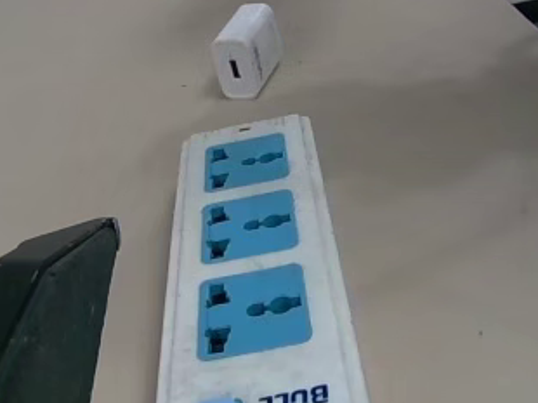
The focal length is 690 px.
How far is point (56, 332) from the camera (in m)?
0.077
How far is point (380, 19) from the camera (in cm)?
42.0
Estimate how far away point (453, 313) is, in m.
0.228
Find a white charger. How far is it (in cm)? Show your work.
Location: (249, 46)
Endpoints: (222, 89), (273, 12)
Span in pixels = √((273 - 222)² + (89 - 12)²) = 92 px
Real span ≈ 5.1 cm
Distance = focal length × real span / span in pixels = 690 × 5.1 / 92 = 38.2 cm
